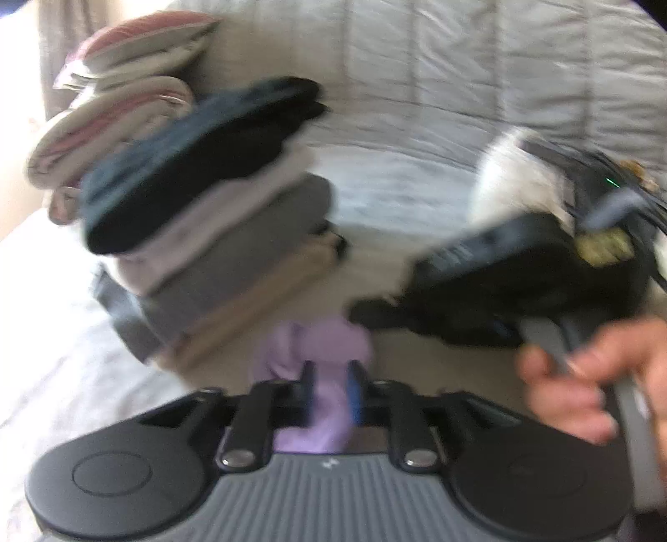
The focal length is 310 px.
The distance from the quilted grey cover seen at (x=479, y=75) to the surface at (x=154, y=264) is 19 inches.
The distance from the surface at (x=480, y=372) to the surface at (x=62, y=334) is 16 inches.
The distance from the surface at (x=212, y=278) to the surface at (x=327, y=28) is 22 inches.
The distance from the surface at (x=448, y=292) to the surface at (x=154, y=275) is 7 inches.
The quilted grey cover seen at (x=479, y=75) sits 13 inches from the camera.
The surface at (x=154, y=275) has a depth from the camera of 7 inches.
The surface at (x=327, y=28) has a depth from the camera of 17 inches.
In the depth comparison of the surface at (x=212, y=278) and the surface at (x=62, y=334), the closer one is the surface at (x=212, y=278).
